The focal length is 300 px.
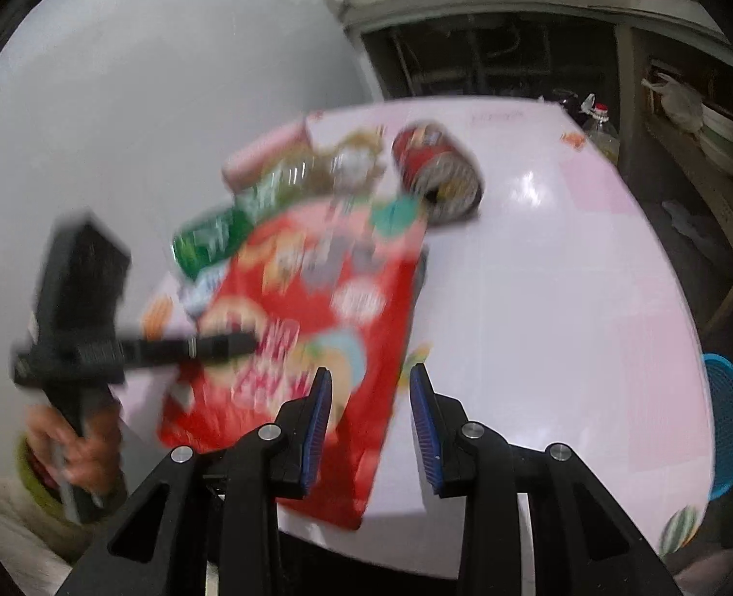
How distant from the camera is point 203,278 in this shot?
0.26 metres

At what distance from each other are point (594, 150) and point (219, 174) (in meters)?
0.61

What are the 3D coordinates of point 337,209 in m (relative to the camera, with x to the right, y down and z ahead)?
(-0.021, -0.064, 0.210)

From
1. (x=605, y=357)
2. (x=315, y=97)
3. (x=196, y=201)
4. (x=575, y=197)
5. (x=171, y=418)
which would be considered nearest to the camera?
(x=605, y=357)

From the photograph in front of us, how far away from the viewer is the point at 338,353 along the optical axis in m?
0.16

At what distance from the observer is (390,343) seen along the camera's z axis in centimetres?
16.5

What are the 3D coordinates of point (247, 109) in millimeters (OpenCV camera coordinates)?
(-264, -417, 528)

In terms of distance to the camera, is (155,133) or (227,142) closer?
(155,133)

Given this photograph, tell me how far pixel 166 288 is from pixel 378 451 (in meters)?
0.38

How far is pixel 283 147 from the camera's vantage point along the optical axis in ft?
0.92

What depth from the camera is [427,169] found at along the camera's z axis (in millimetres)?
202

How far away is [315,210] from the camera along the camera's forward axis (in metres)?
0.22

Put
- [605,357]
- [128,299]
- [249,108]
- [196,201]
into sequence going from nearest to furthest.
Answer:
1. [605,357]
2. [128,299]
3. [196,201]
4. [249,108]

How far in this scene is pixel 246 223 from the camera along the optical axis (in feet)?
0.87

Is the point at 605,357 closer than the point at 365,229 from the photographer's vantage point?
Yes

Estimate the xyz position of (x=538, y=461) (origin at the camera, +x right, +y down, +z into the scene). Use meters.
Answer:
(0.047, 0.045, 0.063)

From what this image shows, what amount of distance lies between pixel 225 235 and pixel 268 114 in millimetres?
509

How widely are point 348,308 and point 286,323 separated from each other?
0.129ft

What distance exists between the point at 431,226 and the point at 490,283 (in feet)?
0.27

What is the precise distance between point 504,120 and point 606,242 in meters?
0.28

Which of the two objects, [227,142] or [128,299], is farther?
[227,142]

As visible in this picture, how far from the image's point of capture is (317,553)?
118mm

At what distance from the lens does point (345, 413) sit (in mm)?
148
